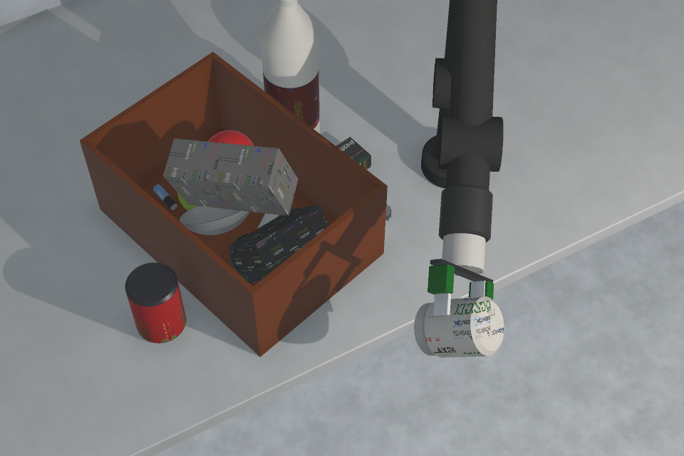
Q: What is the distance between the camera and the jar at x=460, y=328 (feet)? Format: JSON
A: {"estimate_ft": 4.5}
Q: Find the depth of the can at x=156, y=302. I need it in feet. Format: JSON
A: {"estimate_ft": 4.9}
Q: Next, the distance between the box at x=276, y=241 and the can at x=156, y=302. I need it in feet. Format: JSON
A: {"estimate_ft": 0.6}
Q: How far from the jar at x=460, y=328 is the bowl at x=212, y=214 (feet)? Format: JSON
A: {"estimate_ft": 1.6}
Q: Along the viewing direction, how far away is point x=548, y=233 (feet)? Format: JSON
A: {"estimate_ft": 5.6}
